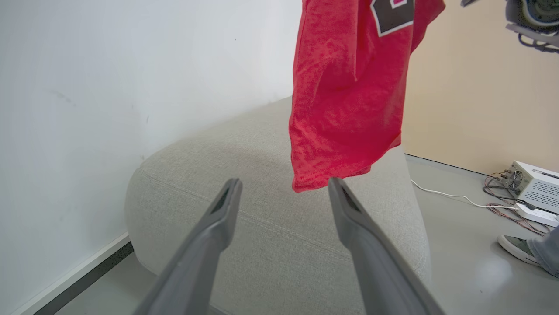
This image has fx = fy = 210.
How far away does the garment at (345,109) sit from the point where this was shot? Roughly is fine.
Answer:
217 millimeters
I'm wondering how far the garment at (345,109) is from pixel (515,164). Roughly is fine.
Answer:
1590 millimeters
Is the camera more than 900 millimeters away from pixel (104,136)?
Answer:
no
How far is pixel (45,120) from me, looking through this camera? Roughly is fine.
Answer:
338 millimeters
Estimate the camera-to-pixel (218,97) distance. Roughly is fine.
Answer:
735 millimeters
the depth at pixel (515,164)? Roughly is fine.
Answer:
1142 millimeters
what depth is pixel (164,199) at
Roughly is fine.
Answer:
357 millimeters
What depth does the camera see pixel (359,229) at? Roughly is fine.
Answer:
76 millimeters
